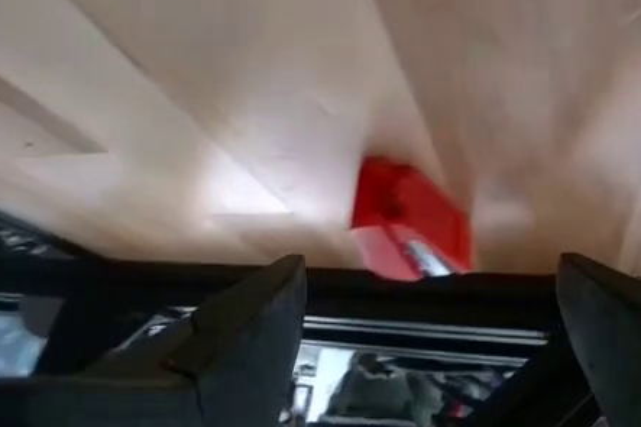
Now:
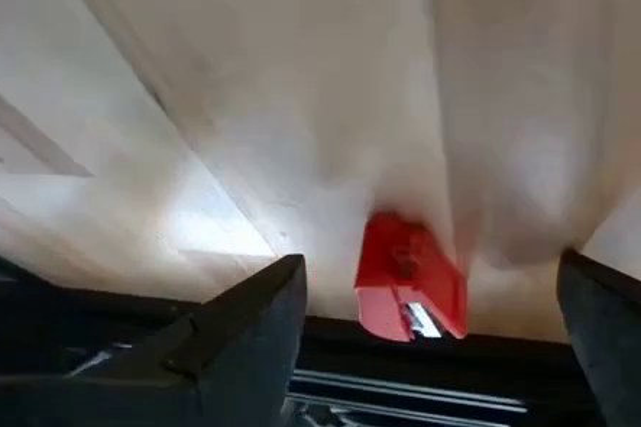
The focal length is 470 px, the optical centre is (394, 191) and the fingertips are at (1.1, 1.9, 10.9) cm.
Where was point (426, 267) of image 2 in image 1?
[418, 205]
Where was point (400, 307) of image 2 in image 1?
[399, 247]
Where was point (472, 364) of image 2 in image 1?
[489, 299]
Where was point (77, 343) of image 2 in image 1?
[137, 309]
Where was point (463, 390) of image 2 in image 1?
[485, 326]
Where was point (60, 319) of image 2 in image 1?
[122, 290]
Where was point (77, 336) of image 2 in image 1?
[136, 303]
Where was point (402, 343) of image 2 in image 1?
[413, 284]
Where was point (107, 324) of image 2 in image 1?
[162, 291]
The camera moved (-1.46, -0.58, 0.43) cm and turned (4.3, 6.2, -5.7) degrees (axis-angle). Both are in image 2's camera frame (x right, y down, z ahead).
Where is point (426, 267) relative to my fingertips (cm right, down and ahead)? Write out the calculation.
Same point in image 1: (418, 205)
Lens distortion: small
Without the rotation = (418, 205) rotated by (-4.3, -6.2, 5.7) degrees = (364, 240)
Parallax in x = 364 − 426 = -62 px
Pixels from centre = 364 − 394 = -30 px
Depth = (focal length × move right − pixels from centre × move ahead) ÷ parallax = (470 × (-1.46) − (-30) × 0.43) ÷ (-62) = (-686.2 − (-12.9)) ÷ (-62) = -673.3 ÷ (-62) = 10.9 cm
Right of the camera = (x − centre x) × depth ÷ focal length = (426 − 394) × 10.9 ÷ 470 = 0.7 cm
Down from the camera = (y − centre y) × depth ÷ focal length = (267 − 191) × 10.9 ÷ 470 = 1.8 cm
From the fingertips = (right, down, depth) − fingertips = (0.7, 1.8, 10.9) − (1.1, 1.9, 10.9) = (-0.4, -0.1, 0.0) cm
Would closing now pinch that exact spot? yes
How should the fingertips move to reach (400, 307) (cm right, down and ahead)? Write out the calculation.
Same point in image 1: (399, 247)
Lens distortion: small
Without the rotation = (399, 247) rotated by (-4.3, -6.2, 5.7) degrees = (340, 281)
Parallax in x = 340 − 400 = -60 px
Pixels from centre = 340 − 394 = -54 px
Depth = (focal length × move right − pixels from centre × move ahead) ÷ parallax = (470 × (-1.46) − (-54) × 0.43) ÷ (-60) = (-686.2 − (-23.22)) ÷ (-60) = -662.98 ÷ (-60) = 11.0 cm
Right of the camera = (x − centre x) × depth ÷ focal length = (400 − 394) × 11.0 ÷ 470 = 0.1 cm
Down from the camera = (y − centre y) × depth ÷ focal length = (307 − 191) × 11.0 ÷ 470 = 2.7 cm
From the fingertips = (right, down, depth) − fingertips = (0.1, 2.7, 11.0) − (1.1, 1.9, 10.9) = (-1.0, 0.8, 0.1) cm
Would closing now pinch that exact spot? yes
